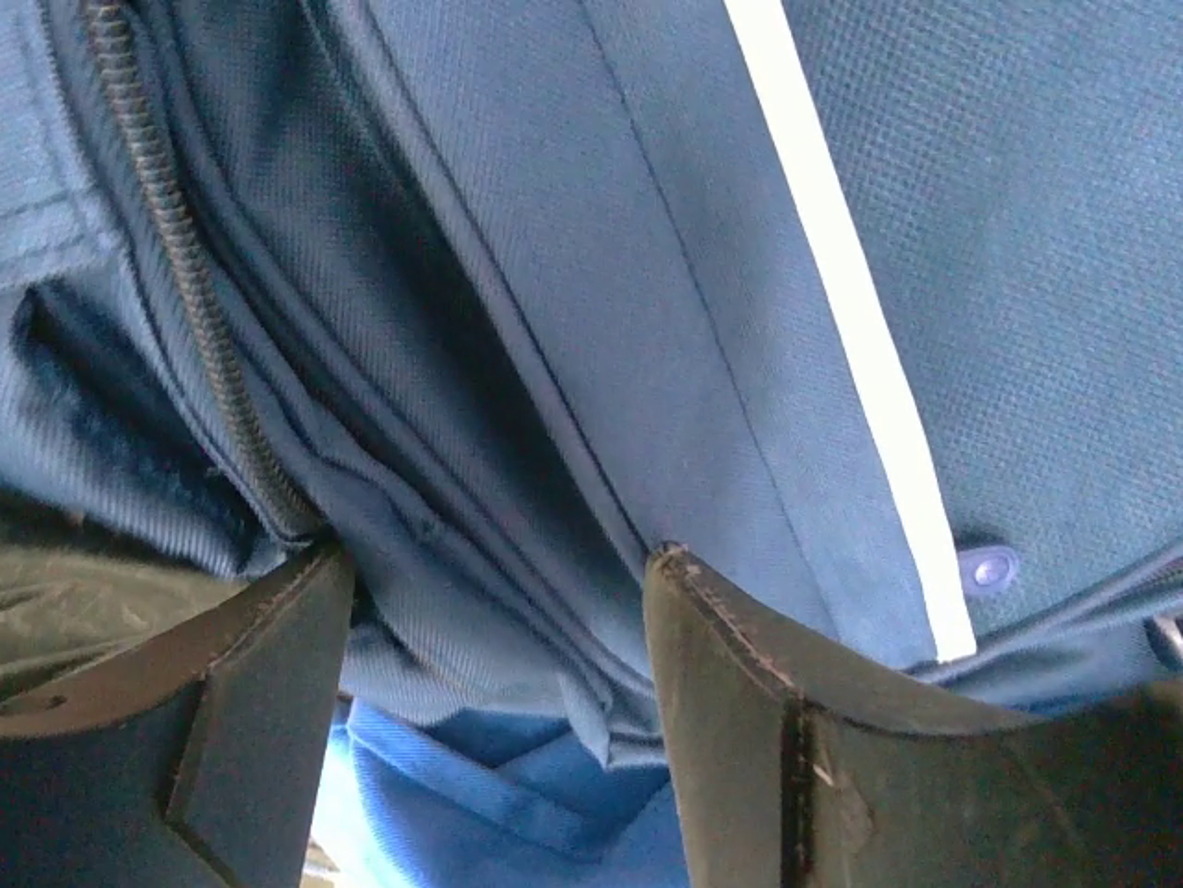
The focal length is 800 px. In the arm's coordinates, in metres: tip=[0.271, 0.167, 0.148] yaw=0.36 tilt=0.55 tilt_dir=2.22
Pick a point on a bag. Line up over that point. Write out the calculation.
Bag: at (525, 287)
Going straight down, the gripper lands at: (491, 550)
Error right in the picture ≈ 0.007 m
Error up in the picture ≈ 0.049 m
Picture right, in the arm's axes = (cos(yaw), sin(yaw)) = (cos(0.36), sin(0.36)) = (0.936, 0.352)
Picture up, in the arm's axes = (-sin(yaw), cos(yaw)) = (-0.352, 0.936)
Move = error right · picture right + error up · picture up = 0.007 · (0.936, 0.352) + 0.049 · (-0.352, 0.936) = (-0.011, 0.048) m
Goal = tip + move = (0.271, 0.167) + (-0.011, 0.048) = (0.260, 0.215) m
Distance to move = √((-0.011)² + 0.048²) = 0.049 m
Lined up to begin with (within 0.02 m)? 0.049 ≥ 0.02, so no
